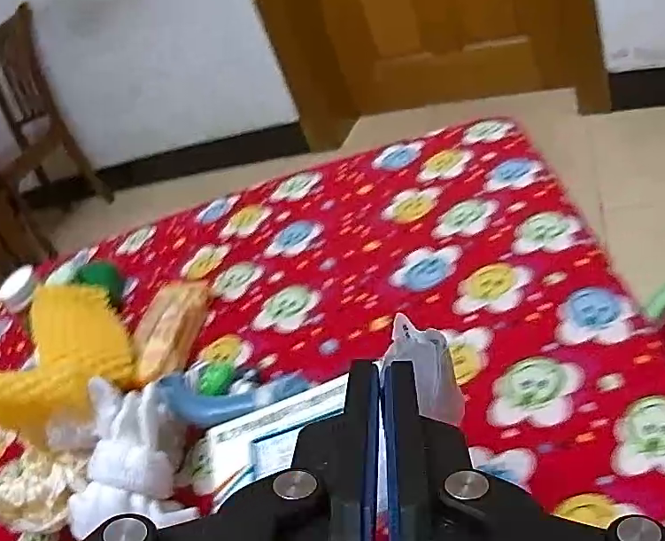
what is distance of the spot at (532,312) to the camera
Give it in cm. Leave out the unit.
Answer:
25.7
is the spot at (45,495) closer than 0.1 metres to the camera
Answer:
No
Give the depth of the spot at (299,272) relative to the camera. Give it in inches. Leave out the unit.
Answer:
14.1
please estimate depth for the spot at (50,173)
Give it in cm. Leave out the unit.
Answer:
225.8
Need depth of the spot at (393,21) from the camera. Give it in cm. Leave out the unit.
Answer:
164.8
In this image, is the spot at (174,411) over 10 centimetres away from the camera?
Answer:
Yes
